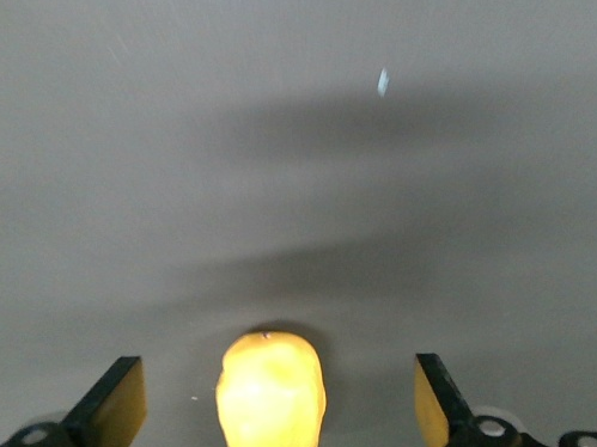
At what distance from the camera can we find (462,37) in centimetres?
22.7

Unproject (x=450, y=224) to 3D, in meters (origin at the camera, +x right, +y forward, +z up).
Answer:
(0.087, 0.263, 0.000)

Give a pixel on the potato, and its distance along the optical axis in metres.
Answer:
(270, 409), 0.241 metres

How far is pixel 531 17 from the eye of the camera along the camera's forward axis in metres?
0.225

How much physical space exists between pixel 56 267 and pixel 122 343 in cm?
6.0

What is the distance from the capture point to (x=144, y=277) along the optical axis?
0.877 feet

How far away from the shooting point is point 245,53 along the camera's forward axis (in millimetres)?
226

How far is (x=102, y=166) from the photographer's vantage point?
243 mm

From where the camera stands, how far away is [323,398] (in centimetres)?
26.6

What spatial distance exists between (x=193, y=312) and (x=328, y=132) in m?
0.132

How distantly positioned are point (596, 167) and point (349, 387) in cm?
19.8

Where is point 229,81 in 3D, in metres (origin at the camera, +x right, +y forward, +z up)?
(-0.035, 0.231, 0.071)

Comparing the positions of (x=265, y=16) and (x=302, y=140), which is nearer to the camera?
(x=265, y=16)

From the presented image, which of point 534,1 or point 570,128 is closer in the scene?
point 534,1

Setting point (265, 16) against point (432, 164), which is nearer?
point (265, 16)

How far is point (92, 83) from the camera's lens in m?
0.228

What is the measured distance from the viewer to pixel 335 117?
0.239 metres

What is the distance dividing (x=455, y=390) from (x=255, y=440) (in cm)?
15.2
